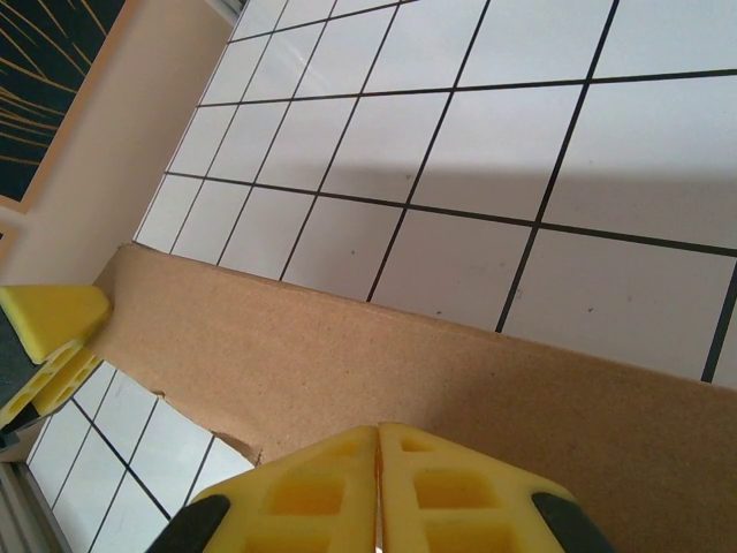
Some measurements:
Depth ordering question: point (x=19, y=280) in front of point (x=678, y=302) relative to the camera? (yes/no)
no

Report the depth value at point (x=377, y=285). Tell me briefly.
330 mm or so.

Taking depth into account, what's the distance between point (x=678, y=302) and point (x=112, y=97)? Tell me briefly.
Straight line: 665 mm.

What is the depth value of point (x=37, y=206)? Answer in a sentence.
Point (x=37, y=206) sits about 557 mm away.

